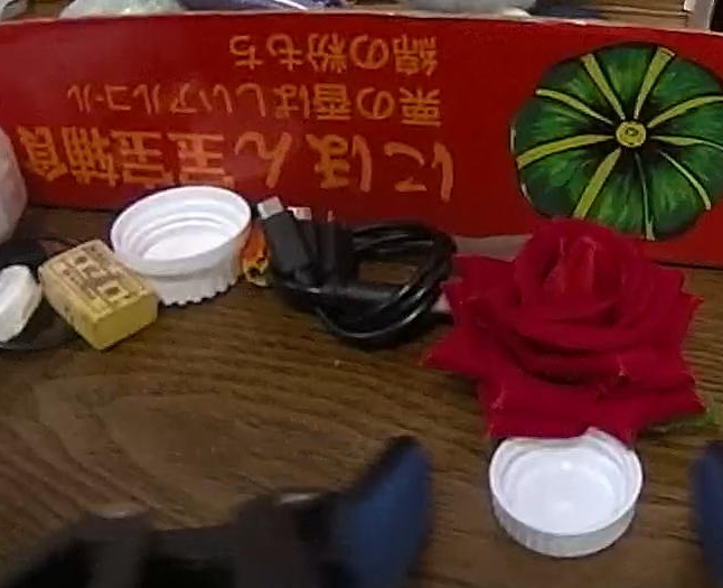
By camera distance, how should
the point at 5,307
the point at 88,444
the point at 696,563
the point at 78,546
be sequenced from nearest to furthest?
the point at 78,546 < the point at 696,563 < the point at 88,444 < the point at 5,307

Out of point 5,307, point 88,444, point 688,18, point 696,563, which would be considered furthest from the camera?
point 688,18

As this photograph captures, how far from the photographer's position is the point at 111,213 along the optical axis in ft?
0.905

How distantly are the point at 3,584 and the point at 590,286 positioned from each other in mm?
126

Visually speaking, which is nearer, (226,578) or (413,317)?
(226,578)

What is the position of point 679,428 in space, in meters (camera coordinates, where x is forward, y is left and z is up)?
(0.175, -0.070, -0.031)

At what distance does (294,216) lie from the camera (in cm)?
22.7

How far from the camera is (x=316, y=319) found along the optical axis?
221 mm

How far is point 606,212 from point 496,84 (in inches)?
1.83

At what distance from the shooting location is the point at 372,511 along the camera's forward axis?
0.347ft

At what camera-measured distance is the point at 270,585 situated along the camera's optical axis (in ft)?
0.261

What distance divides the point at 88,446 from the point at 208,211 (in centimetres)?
7.9

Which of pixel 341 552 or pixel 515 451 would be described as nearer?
pixel 341 552

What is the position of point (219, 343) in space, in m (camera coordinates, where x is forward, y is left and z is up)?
(0.218, 0.038, -0.013)

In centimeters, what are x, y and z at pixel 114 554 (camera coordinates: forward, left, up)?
(8.4, 2.8, -2.8)

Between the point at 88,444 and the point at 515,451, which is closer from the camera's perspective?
the point at 515,451

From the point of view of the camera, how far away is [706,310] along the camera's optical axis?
0.206 metres

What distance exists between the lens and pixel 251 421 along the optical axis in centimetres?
19.5

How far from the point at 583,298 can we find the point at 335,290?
68mm

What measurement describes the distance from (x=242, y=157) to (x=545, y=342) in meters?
0.119

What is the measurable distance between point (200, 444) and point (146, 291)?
1.96 inches

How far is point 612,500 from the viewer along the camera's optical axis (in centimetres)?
15.1

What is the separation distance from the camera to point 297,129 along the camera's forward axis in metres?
0.229
